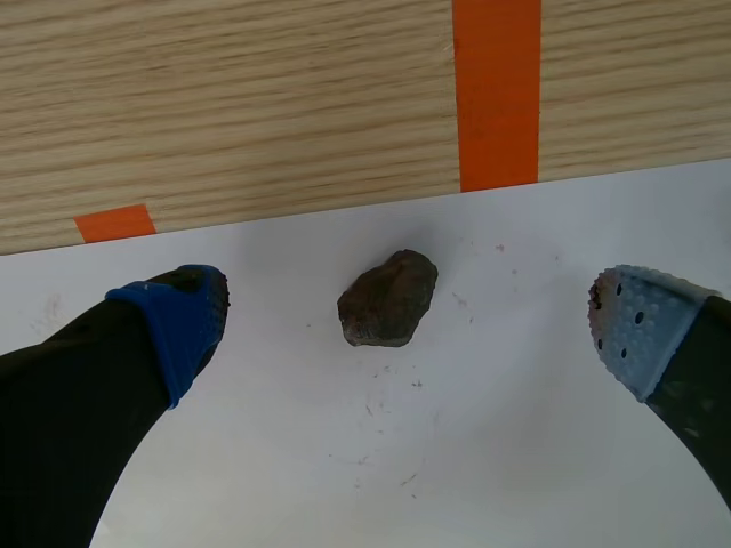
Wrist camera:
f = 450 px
(1) What is the true 3D distance from the dark brown mineral located at x=388, y=299 to point x=115, y=504? Roughly is fine.
Solution: 0.13 m
(2) What is the true 3D distance from the white paper sheet located at x=480, y=458 to point x=375, y=480? Roughly is fine.
Solution: 0.04 m
(3) What is the true 3D distance from point x=701, y=45 to point x=189, y=412? Roughly is fine.
Solution: 0.17 m
(4) What is the true 3D distance from point x=609, y=174 to point x=543, y=476? Roughly is fine.
Solution: 0.11 m
(5) Let me know the depth of the dark brown mineral located at x=388, y=299. Roughly is fine.
Solution: 0.11 m
(6) Determine whether the white paper sheet located at x=480, y=458 is positioned farther from the camera than point x=609, y=174.
Solution: yes
(7) Point x=115, y=504 — depth? Roughly is fine.
Solution: 0.16 m
